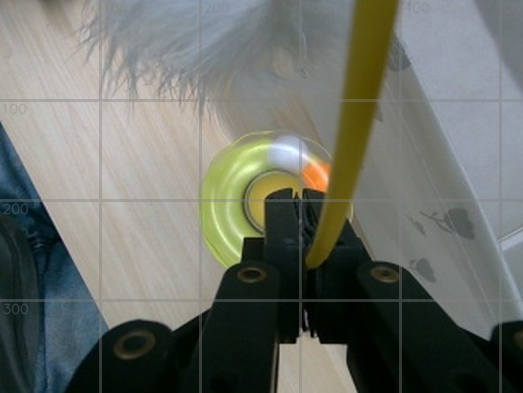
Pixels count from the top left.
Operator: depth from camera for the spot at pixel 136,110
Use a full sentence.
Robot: The spot at pixel 136,110 is at a depth of 35.9 cm.
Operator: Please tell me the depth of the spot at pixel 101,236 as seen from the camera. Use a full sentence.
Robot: The spot at pixel 101,236 appears at a camera distance of 35.9 cm.
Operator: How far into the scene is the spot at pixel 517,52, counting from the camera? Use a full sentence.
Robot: The camera is separated from the spot at pixel 517,52 by 36.8 cm.
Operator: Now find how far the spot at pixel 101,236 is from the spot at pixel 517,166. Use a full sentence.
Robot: The real-world distance between the spot at pixel 517,166 and the spot at pixel 101,236 is approximately 43.9 cm.
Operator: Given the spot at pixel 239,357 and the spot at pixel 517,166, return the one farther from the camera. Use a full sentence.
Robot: Looking at the spot at pixel 239,357 and the spot at pixel 517,166, the one further back is the spot at pixel 517,166.
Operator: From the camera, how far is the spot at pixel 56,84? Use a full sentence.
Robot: The camera is separated from the spot at pixel 56,84 by 35.5 cm.
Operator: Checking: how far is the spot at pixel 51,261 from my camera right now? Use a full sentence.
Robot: Seen from the camera, the spot at pixel 51,261 lies at a depth of 41.9 cm.
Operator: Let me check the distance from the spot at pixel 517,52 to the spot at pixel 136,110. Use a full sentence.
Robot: The distance separating the spot at pixel 517,52 and the spot at pixel 136,110 is roughly 40.1 cm.
